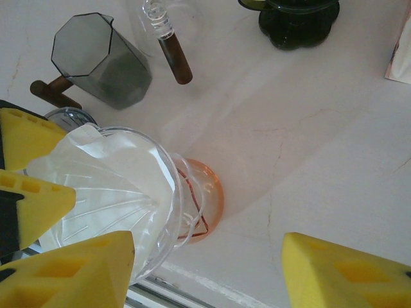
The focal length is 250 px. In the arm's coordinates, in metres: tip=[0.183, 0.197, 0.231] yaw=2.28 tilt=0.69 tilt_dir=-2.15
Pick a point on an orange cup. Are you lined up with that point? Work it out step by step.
Orange cup: pixel (208, 192)
Going straight down, the gripper lands at: (247, 216)
Gap right in the image ≈ -0.045 m
Gap up in the image ≈ 0.028 m
Image right, in the arm's axes = (cos(yaw), sin(yaw)) = (cos(2.28), sin(2.28)) = (-0.651, 0.759)
Image up, in the arm's axes = (-sin(yaw), cos(yaw)) = (-0.759, -0.651)
Move = gap right · image right + gap up · image up = -0.045 · (-0.651, 0.759) + 0.028 · (-0.759, -0.651) = (0.008, -0.052) m
Goal = tip + move = (0.183, 0.197) + (0.008, -0.052) = (0.191, 0.145) m
Distance to move = √(0.008² + (-0.052)²) = 0.053 m
Lined up (within 0.02 m)? 0.053 ≥ 0.02, so no
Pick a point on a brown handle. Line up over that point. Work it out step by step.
Brown handle: pixel (172, 51)
Going straight down, the gripper lands at: (247, 216)
Gap right in the image ≈ -0.073 m
Gap up in the image ≈ 0.182 m
Image right, in the arm's axes = (cos(yaw), sin(yaw)) = (cos(2.28), sin(2.28)) = (-0.651, 0.759)
Image up, in the arm's axes = (-sin(yaw), cos(yaw)) = (-0.759, -0.651)
Move = gap right · image right + gap up · image up = -0.073 · (-0.651, 0.759) + 0.182 · (-0.759, -0.651) = (-0.091, -0.174) m
Goal = tip + move = (0.183, 0.197) + (-0.091, -0.174) = (0.092, 0.023) m
Distance to move = √((-0.091)² + (-0.174)²) = 0.196 m
Lined up already (within 0.02 m)? 0.196 ≥ 0.02, so no
